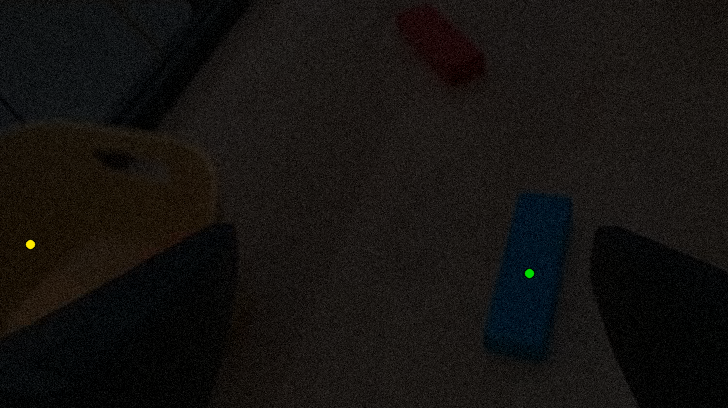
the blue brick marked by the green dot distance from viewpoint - 260 mm
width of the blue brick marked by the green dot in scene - 25 mm
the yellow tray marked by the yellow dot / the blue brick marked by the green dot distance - 247 mm
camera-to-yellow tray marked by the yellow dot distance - 321 mm
